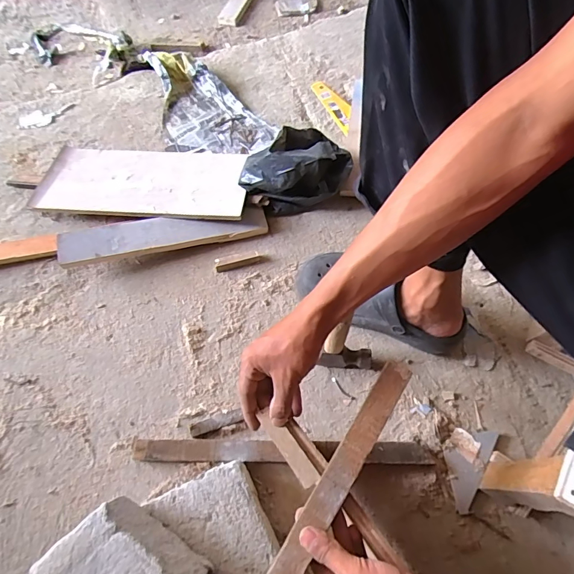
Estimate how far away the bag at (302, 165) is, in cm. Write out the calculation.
Edge pixels: (269, 213), (343, 148)
Real size ≈ 17.8 cm
Size in the image = √((343 − 269)² + (213 − 148)²) = 98 px
Focal length ≈ 400 px
Depth = focal length × real size ÷ size in the image = 400 × 17.8 ÷ 98 = 72.7 cm
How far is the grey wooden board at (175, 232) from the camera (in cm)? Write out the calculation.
Edge pixels: (57, 250), (266, 218)
Real size ≈ 37.8 cm
Size in the image = √((266 − 57)² + (250 − 218)²) = 211 px
Depth = focal length × real size ÷ size in the image = 400 × 37.8 ÷ 211 = 71.7 cm
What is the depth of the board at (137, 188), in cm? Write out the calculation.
Edge pixels: (38, 184), (245, 193)
Real size ≈ 40.0 cm
Size in the image = √((245 − 38)² + (193 − 184)²) = 207 px
Depth = focal length × real size ÷ size in the image = 400 × 40.0 ÷ 207 = 77.3 cm
